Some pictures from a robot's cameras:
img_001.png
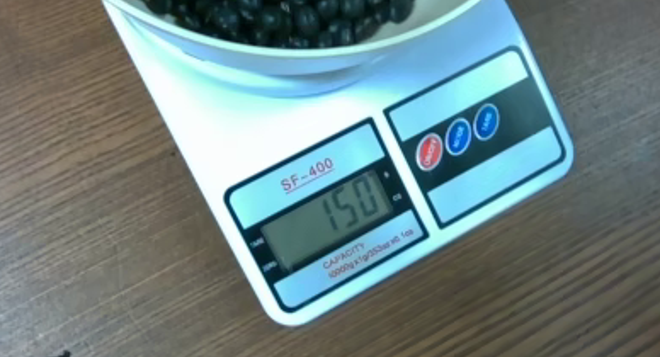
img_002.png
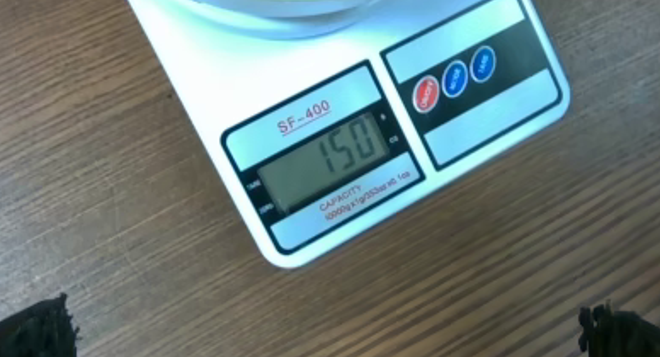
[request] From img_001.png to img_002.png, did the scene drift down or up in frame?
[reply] Up
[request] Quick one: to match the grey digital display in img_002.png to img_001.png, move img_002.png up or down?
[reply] Down
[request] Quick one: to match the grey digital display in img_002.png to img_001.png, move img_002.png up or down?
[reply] Down
